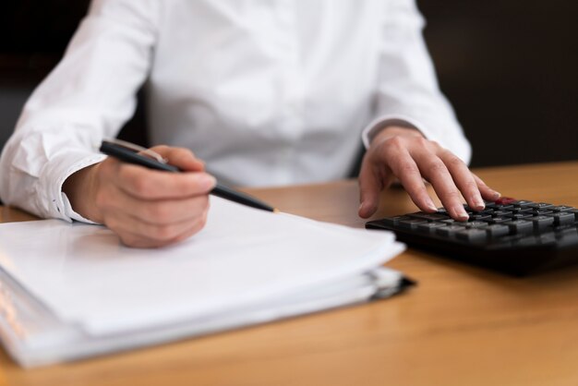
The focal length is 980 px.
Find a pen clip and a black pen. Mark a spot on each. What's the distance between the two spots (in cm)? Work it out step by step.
Pen clip: pixel (138, 150), depth ≈ 68.0 cm
Black pen: pixel (159, 163), depth ≈ 64.7 cm
Difference in the image plane ≈ 2.1 cm
Depth difference = 68.0 - 64.7 = 3.3 cm
Total distance = sqrt(difference in the image plane^2 + depth difference^2) = sqrt(2.1^2 + 3.3^2) = 3.9 cm
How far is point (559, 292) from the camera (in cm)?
62.3
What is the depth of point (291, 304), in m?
0.579
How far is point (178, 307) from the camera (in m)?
0.539
